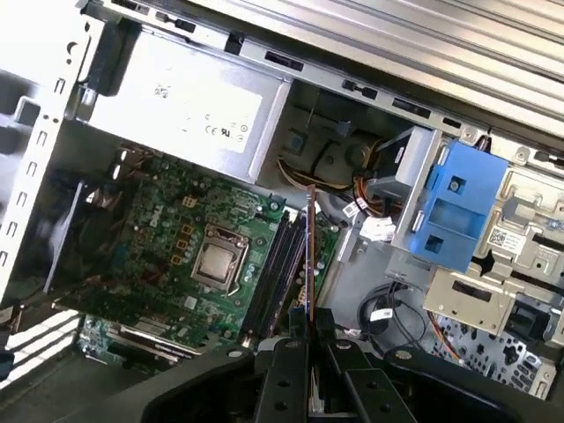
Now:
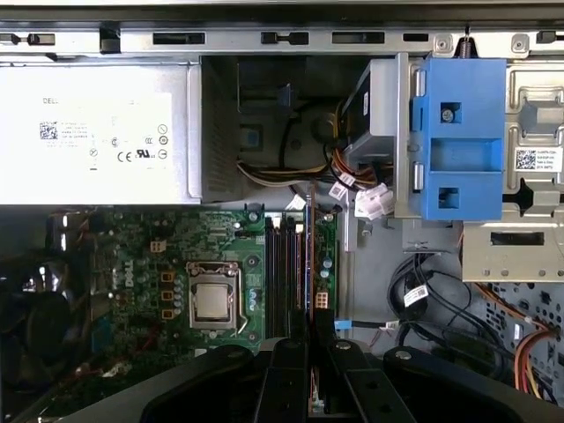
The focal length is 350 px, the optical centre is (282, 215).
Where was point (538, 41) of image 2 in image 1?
[535, 157]
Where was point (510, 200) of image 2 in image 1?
[476, 262]
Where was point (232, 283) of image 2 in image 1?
[237, 253]
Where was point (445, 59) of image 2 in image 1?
[467, 146]
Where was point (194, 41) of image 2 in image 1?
[294, 67]
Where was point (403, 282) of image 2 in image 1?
[375, 301]
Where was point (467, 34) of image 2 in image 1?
[488, 134]
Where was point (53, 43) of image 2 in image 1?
[192, 31]
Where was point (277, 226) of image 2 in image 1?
[291, 220]
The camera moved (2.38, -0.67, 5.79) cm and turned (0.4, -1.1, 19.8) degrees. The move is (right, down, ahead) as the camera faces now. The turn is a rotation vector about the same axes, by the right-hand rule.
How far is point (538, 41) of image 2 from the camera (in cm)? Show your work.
Same point in image 1: (535, 157)
Lens distortion: small
With the camera's turn undone = (535, 157) rotated by (-0.4, 1.1, -19.8) degrees = (510, 74)
Parallax in y = 74 - 41 = 33 px
Pixels from centre = 74 - 215 = -141 px
Depth = (focal length · move down - pixels from centre · move ahead) / parallax = (350 · (-0.67) - (-141) · 5.79) / 33 = (-234.5 - (-816.39)) / 33 = 581.89 / 33 = 17.6 cm
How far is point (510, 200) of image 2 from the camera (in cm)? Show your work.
Same point in image 1: (476, 262)
Lens distortion: small
With the camera's turn undone = (476, 262) rotated by (-0.4, 1.1, -19.8) degrees = (490, 195)
Parallax in x = 490 - 510 = -20 px
Pixels from centre = 490 - 282 = 208 px
Depth = (focal length · move right - pixels from centre · move ahead) / parallax = (350 · 2.38 - 208 · 5.79) / (-20) = (833 - 1204.32) / (-20) = -371.32 / (-20) = 18.6 cm
